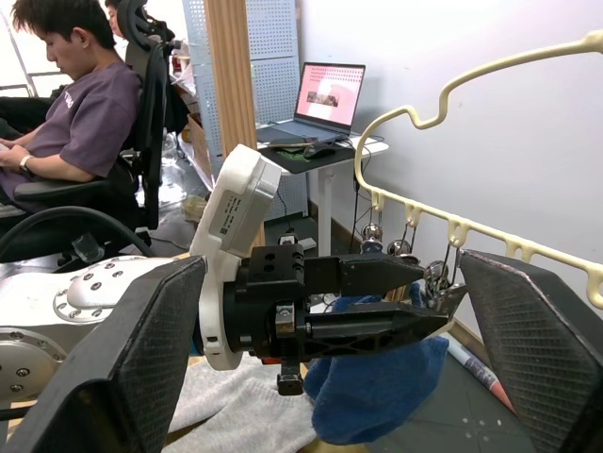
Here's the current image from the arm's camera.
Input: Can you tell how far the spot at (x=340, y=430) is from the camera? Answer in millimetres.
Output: 277
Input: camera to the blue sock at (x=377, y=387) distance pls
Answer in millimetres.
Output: 262
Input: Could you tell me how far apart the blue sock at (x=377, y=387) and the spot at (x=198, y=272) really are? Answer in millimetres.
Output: 209
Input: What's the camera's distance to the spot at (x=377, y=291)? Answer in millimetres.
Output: 217
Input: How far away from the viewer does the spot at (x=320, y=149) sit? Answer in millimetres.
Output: 1180
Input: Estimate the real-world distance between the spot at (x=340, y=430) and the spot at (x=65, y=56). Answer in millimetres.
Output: 1259
